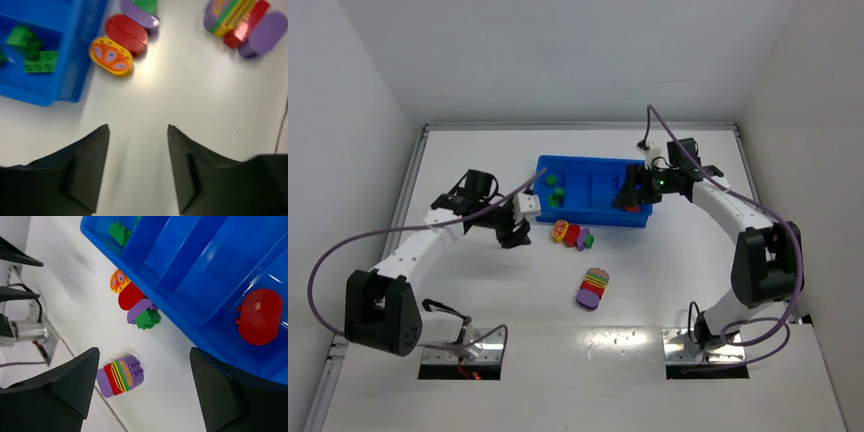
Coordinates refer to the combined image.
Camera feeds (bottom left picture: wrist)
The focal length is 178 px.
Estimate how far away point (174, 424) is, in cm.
31.2
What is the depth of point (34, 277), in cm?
58.7
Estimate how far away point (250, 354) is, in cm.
22.5
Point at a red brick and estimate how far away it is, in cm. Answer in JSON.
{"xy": [259, 316], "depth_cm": 18.7}
